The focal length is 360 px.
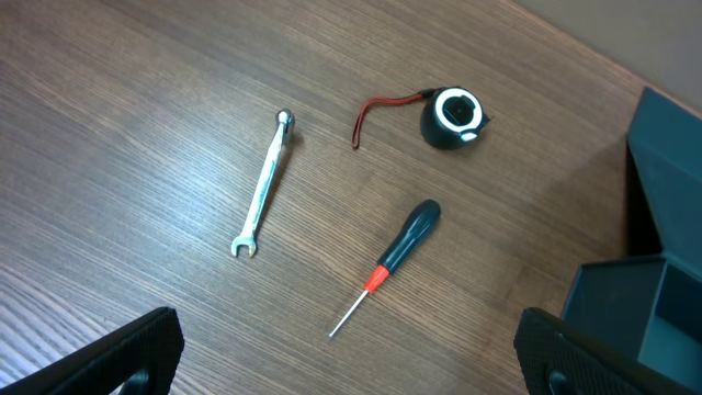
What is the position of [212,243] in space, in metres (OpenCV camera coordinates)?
(-0.115, 0.037, 0.294)

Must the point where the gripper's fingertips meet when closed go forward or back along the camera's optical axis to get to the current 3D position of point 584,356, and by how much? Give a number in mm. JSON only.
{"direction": "back", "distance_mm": 26}

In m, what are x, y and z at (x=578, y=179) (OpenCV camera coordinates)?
(0.234, -0.020, 0.364)

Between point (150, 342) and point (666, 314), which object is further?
point (666, 314)

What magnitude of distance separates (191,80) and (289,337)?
247mm

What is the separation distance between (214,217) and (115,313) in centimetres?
10.1

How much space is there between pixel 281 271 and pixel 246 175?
0.090 metres

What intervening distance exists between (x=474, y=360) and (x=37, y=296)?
1.139 feet

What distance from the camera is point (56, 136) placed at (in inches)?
11.75

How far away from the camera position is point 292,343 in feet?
0.926

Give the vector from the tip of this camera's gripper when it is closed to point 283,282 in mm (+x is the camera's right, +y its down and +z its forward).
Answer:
(-55, 35, 199)

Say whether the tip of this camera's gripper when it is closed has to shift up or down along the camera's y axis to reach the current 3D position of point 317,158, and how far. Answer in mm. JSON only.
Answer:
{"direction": "up", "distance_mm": 71}

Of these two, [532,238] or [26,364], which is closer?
[26,364]

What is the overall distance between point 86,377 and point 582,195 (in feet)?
1.350

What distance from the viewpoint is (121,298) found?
0.273m

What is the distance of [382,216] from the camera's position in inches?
12.67

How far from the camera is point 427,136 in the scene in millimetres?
345

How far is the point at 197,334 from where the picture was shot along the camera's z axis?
0.274m

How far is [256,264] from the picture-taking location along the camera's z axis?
294 millimetres

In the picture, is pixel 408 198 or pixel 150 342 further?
pixel 408 198

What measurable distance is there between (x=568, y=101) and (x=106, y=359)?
453 millimetres

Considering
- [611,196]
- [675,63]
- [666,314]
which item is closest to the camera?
[666,314]

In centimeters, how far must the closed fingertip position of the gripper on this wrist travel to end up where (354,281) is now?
21.1

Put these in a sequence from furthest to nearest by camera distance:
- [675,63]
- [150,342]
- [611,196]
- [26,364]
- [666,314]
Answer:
1. [675,63]
2. [611,196]
3. [666,314]
4. [26,364]
5. [150,342]

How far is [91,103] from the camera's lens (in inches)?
12.23

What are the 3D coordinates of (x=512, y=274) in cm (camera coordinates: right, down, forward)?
(14.8, 7.0, 32.5)

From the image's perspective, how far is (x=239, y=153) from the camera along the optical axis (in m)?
0.318
